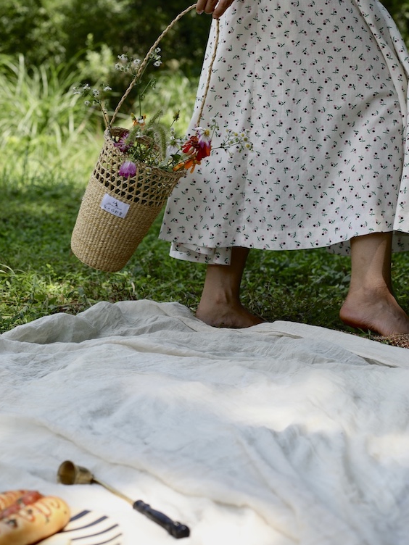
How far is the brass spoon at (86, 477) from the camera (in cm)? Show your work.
Edges: (58, 468), (190, 532)
Real span across the line of sight ~ 26.4 cm
Apparent span = sqrt((190 - 58)**2 + (532 - 468)**2) = 147 px
Focal length ~ 840 px
Distance = focal length * real span / apparent span = 840 * 26.4 / 147 = 150.9 cm
